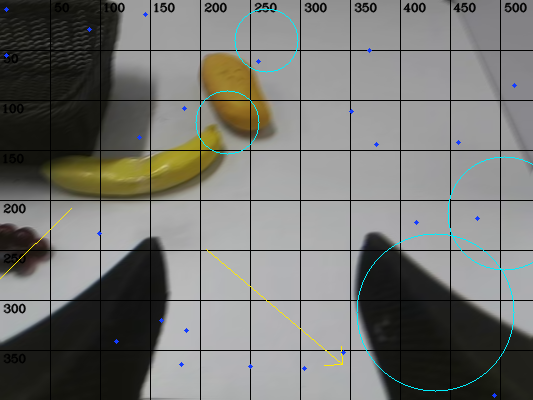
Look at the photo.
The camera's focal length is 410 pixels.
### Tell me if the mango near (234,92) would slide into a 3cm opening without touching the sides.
no

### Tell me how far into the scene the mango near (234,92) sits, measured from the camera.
44.1cm

